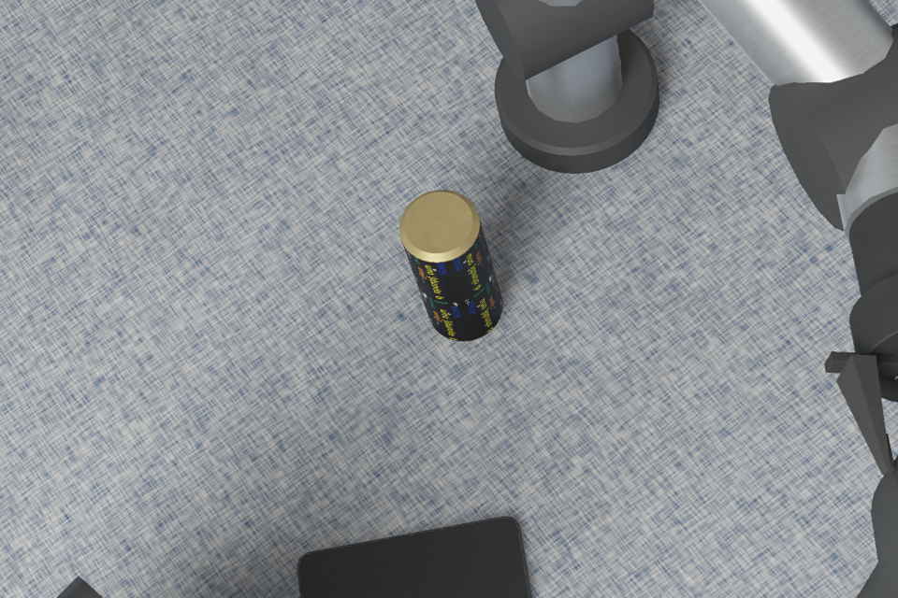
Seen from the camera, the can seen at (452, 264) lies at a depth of 1.45 m.
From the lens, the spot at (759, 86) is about 1.61 m away.
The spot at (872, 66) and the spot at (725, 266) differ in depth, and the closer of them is the spot at (872, 66).
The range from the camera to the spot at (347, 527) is 1.51 m.
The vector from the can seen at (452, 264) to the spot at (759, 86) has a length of 0.31 m.
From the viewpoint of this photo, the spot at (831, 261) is 1.55 m away.
